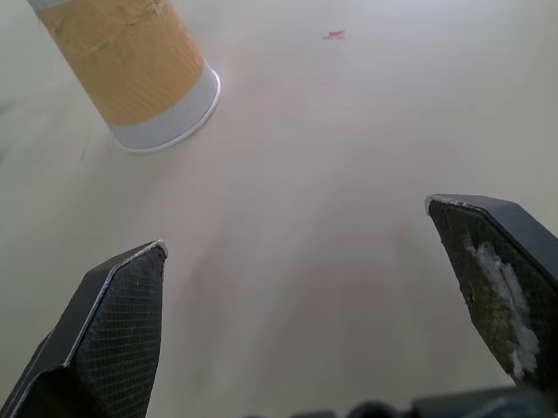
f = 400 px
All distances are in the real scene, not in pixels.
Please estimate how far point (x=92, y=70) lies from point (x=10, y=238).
Best guess: 9.0cm.
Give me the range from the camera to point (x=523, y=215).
About 7.6cm from the camera.
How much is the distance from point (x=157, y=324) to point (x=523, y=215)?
Around 7.9cm.
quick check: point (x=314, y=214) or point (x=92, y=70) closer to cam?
Point (x=314, y=214) is closer.
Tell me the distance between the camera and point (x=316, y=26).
24.2cm, roughly.
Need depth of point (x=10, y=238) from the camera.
About 18.5cm.
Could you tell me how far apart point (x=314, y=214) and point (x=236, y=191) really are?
About 3.9cm, straight-line.
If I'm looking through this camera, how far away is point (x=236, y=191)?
Around 17.4cm.
